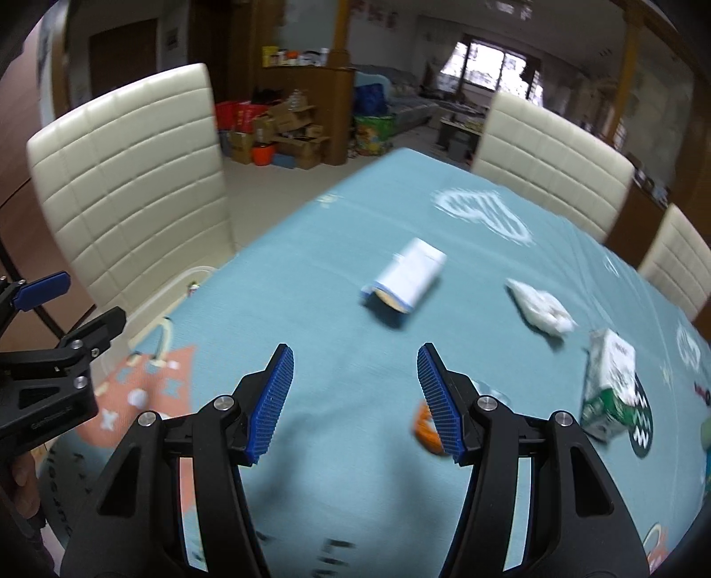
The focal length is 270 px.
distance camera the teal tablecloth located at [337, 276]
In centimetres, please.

~25 cm

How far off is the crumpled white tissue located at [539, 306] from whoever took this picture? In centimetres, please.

~22 cm

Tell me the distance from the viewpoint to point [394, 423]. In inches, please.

~6 in

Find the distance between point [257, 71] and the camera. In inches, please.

~70 in

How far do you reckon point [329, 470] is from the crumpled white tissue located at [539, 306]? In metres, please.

~0.23 m

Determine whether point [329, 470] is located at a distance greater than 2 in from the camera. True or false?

True

